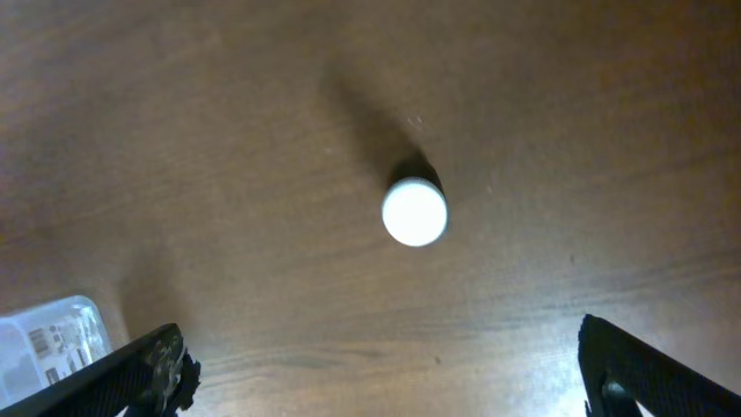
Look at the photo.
Question: fingertips to the small bottle, forward component along the gripper's axis only? A rough figure will do.
Answer: 84 mm.

Question: side-to-side offset of the small bottle from fingertips
A rough figure will do.
Answer: Right by 21 mm.

